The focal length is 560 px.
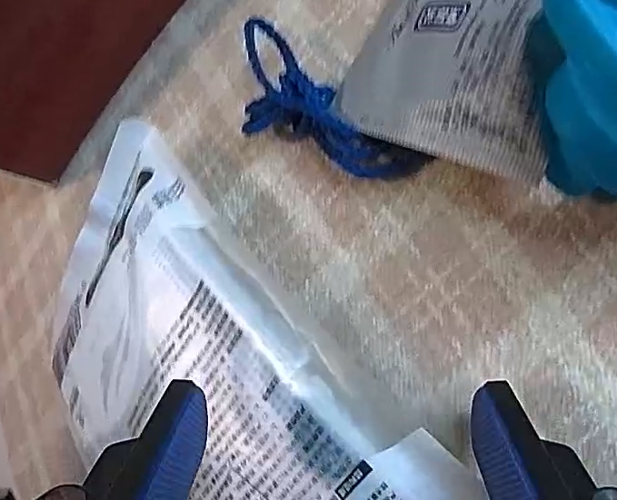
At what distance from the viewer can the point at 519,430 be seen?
0.301ft

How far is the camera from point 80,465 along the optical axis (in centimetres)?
22.4

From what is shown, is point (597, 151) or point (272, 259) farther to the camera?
point (272, 259)

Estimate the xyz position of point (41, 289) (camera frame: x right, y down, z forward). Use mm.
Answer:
(-137, 21, 265)

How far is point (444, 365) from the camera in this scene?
0.136 metres

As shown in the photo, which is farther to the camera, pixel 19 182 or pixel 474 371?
pixel 19 182

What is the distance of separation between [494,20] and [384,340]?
87 mm

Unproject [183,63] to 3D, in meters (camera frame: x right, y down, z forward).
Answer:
(-0.053, -0.078, 0.224)

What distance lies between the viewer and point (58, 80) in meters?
0.230

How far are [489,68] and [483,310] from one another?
0.191 feet

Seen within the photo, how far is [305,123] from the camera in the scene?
16.4 cm

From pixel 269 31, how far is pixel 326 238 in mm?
72

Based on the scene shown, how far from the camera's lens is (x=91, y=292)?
0.652 ft

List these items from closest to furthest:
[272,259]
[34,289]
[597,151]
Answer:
[597,151] → [272,259] → [34,289]

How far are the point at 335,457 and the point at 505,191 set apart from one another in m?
0.077

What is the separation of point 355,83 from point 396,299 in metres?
0.061

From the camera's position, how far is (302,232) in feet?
0.559

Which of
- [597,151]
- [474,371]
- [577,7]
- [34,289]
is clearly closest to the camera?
[577,7]

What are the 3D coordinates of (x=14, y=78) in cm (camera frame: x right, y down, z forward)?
(-13.1, -7.5, 21.6)

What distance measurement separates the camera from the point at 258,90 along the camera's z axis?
19.3cm

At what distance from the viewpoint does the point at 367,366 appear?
14.9 centimetres

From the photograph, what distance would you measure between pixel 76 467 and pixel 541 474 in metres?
0.213

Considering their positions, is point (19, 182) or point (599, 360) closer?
point (599, 360)
